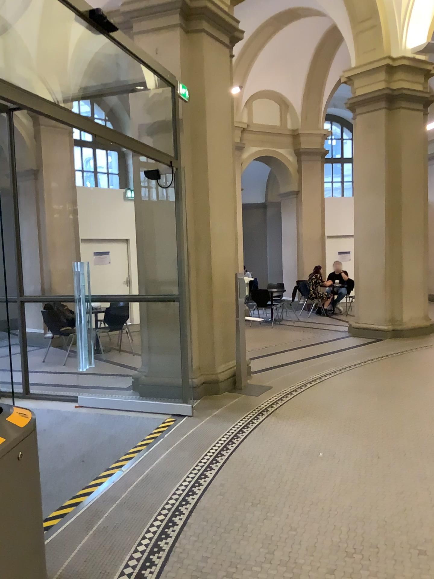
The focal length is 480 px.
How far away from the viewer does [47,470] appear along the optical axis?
139 inches

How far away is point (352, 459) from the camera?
3.55m

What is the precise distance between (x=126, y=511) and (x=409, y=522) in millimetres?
1657

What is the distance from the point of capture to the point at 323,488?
10.3ft

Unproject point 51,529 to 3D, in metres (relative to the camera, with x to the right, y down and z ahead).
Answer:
(-0.95, 1.39, 2.76)

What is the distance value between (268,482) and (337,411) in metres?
1.55

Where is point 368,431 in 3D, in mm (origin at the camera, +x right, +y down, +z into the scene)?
(1269, 1215, 4051)

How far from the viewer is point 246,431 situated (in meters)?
4.16

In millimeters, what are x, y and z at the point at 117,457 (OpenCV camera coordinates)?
(-783, 1318, 3748)

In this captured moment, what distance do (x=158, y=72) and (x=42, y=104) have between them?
1965 millimetres

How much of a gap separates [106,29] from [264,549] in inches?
140

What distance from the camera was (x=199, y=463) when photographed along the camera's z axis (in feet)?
11.7

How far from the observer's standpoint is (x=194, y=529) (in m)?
2.73

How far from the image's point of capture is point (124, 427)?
14.3 ft

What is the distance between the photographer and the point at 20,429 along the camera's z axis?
1.64 m

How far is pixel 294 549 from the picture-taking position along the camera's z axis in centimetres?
252
